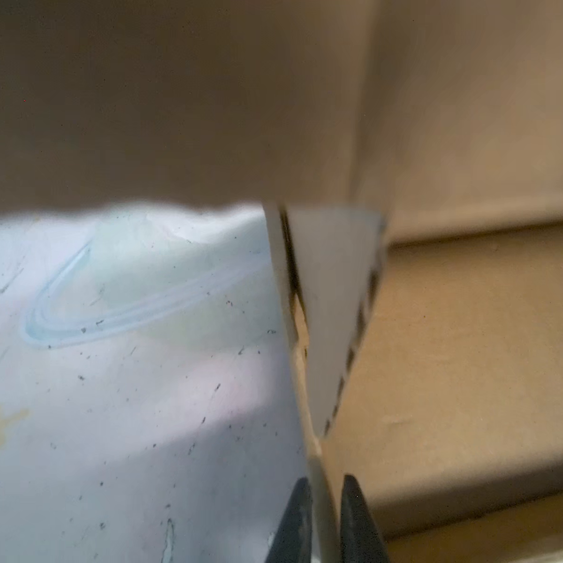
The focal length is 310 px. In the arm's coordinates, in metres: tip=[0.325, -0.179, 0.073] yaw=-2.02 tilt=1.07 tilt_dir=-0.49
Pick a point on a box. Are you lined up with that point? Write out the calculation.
Box: pixel (543, 365)
Going straight down, the gripper lands at: (311, 509)
Offset right in the image: about 0.139 m
Offset up in the image: about 0.067 m
Image right, in the arm's axes = (cos(yaw), sin(yaw)) = (cos(-2.02), sin(-2.02)) = (-0.434, -0.901)
Image up, in the arm's axes = (-sin(yaw), cos(yaw)) = (0.901, -0.434)
Move = offset right * image right + offset up * image up = 0.139 * (-0.434, -0.901) + 0.067 * (0.901, -0.434) = (0.000, -0.154) m
New position = tip + move = (0.325, -0.179) + (0.000, -0.154) = (0.325, -0.333) m
Length of the move = sqrt(0.000^2 + (-0.154)^2) = 0.154 m
Lined up (within 0.02 m)? 0.154 >= 0.02, so no
